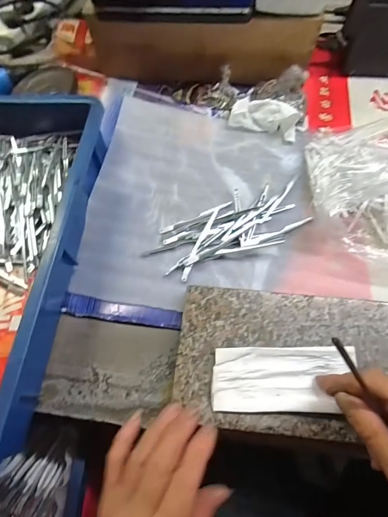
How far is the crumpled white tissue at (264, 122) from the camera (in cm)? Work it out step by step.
Opposite edges: (232, 107), (296, 124)
Physical span ≈ 9.7 cm
Span in pixels = sqrt((296 - 232)^2 + (124 - 107)^2) = 66 px
Focal length ≈ 310 px
Distance from the camera = focal length * physical span / span in pixels = 310 * 9.7 / 66 = 45.6 cm
